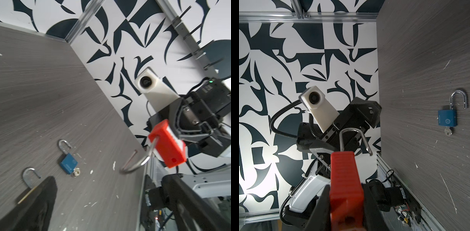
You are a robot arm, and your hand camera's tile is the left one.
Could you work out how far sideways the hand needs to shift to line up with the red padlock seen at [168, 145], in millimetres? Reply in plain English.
Measured sideways from the fingers, the position of the red padlock seen at [168, 145] is 60 mm right.
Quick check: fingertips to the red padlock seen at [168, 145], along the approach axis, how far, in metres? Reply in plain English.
The gripper's remaining advance to be level with the red padlock seen at [168, 145] is 0.042 m.
